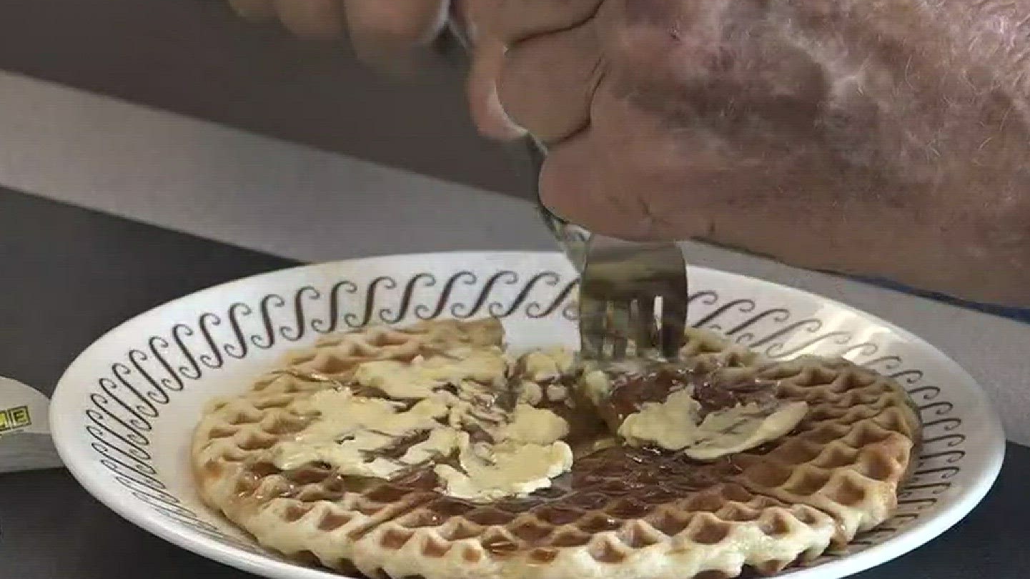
- viewer distance to the waffle at pixel x=587, y=502: 26 inches
- straight-line distance pixel x=870, y=446 to the waffle at pixel x=587, y=502: 3 inches
- pixel x=692, y=514 to pixel x=986, y=444 straight line: 4 inches
- distance from camera to pixel x=854, y=113: 27 inches
